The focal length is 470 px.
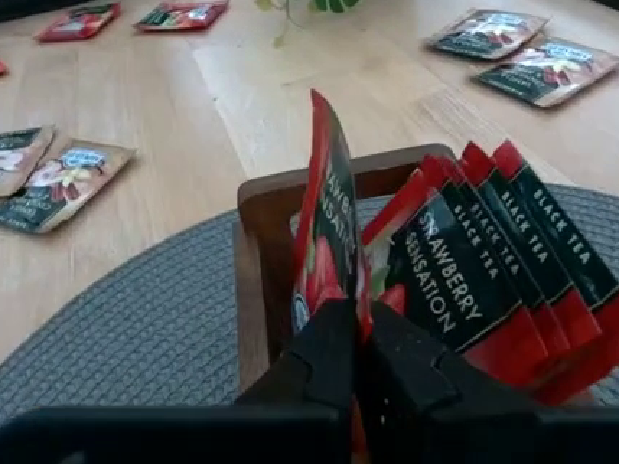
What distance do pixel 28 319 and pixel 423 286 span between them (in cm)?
17.3

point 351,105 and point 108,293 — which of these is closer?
point 108,293

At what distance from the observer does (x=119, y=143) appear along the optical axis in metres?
0.294

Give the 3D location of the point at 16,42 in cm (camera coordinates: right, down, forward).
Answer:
(-28.5, -18.4, 44.6)

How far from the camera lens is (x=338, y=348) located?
0.076 m

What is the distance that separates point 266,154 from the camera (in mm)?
267

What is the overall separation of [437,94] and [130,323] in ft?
0.727

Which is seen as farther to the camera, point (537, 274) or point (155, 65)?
point (155, 65)

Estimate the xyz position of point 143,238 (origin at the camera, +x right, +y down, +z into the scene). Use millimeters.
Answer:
(-82, 3, 229)

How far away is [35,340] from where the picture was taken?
19.0 centimetres

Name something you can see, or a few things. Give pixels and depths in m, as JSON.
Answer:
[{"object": "red tea sachet", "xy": [326, 205], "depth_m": 0.114}]

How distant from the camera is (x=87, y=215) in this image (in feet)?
0.807

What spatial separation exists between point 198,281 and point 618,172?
204 mm

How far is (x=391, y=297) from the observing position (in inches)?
4.85

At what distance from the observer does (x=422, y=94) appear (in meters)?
0.294

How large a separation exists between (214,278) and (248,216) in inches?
2.65

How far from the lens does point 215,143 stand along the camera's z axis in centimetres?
28.2

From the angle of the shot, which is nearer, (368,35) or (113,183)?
(113,183)
